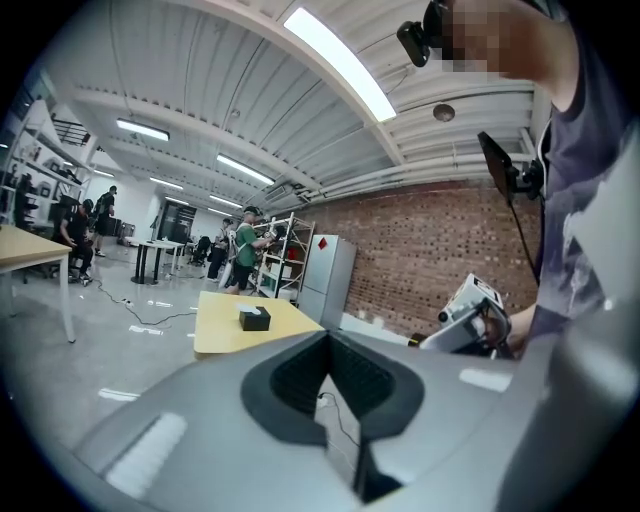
Q1. For point 244,239 and the box located at 254,320, how much farther from the camera is the first?
(A) 7 feet (B) 15 feet (C) 10 feet (D) 5 feet
A1. D

Q2. If I drew a straight line from the box located at 254,320 to point 357,155, how long would it be?
(A) 15 feet (B) 9 feet (C) 5 feet
A2. B

Q3. I want the one farther from the camera, point 259,147 or point 370,139.
(A) point 259,147 (B) point 370,139
A3. A

